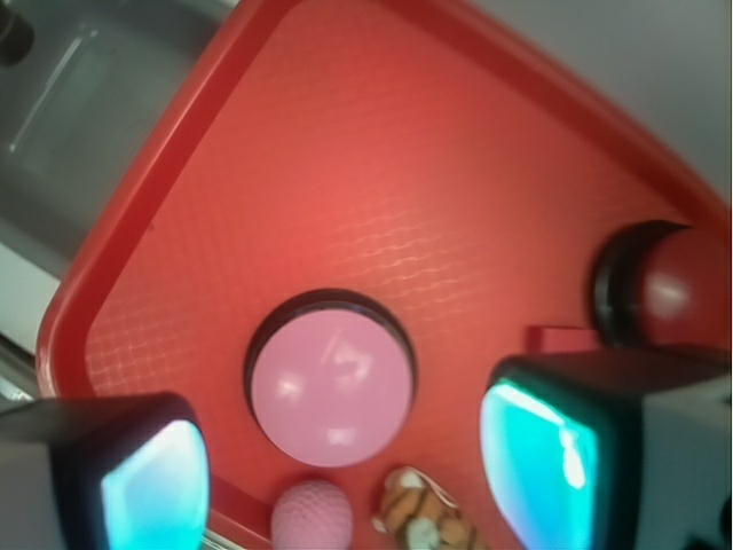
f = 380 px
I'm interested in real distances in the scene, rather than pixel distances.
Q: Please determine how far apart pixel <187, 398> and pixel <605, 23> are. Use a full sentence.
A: As the crow flies, pixel <187, 398> to pixel <605, 23> is 33cm.
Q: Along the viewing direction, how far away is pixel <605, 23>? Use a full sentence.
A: From where the picture was taken, pixel <605, 23> is about 21cm away.
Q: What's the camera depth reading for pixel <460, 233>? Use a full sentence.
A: Pixel <460, 233> has a depth from the camera of 20cm.
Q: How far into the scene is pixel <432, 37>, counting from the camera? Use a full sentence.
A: The distance from the camera to pixel <432, 37> is 20cm.
